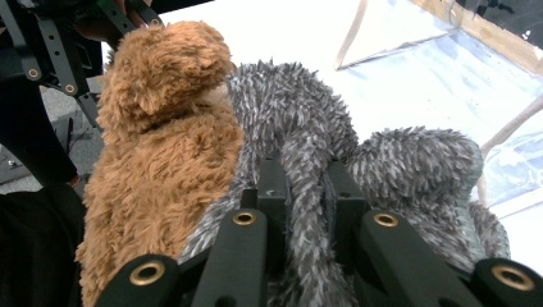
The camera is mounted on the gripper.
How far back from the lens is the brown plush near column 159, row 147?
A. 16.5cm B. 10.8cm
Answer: A
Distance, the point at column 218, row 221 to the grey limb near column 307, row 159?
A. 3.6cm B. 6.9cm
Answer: A
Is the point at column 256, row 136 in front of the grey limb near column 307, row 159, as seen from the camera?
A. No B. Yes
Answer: A
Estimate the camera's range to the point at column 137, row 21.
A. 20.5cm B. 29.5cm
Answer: A
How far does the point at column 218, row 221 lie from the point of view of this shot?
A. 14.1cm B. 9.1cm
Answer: B
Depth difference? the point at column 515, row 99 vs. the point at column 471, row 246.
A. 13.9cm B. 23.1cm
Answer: B
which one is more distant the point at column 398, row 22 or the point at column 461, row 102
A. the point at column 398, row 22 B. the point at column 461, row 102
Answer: A
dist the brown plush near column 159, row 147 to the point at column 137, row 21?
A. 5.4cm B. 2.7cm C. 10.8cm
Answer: C
